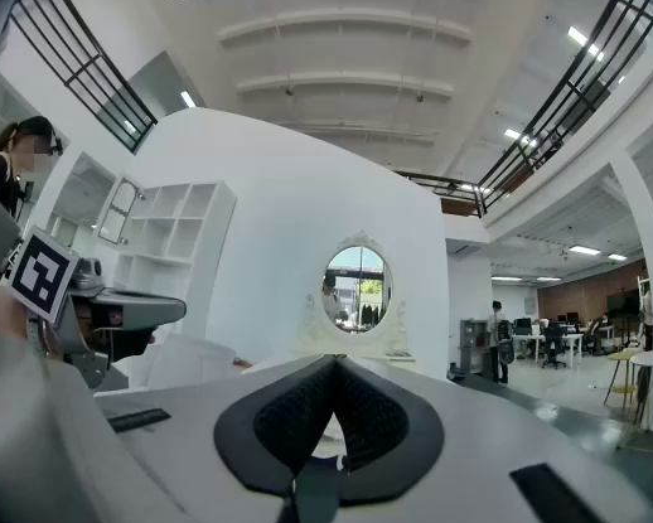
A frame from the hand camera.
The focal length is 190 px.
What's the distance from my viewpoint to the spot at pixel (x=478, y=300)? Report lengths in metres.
3.605 metres

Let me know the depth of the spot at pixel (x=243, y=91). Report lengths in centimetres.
358.8 centimetres

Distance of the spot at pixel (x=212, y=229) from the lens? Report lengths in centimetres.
123.5 centimetres

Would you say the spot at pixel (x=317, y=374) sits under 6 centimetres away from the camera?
No

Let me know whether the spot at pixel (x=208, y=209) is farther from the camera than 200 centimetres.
No

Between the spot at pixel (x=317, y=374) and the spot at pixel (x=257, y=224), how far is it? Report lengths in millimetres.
1424 millimetres

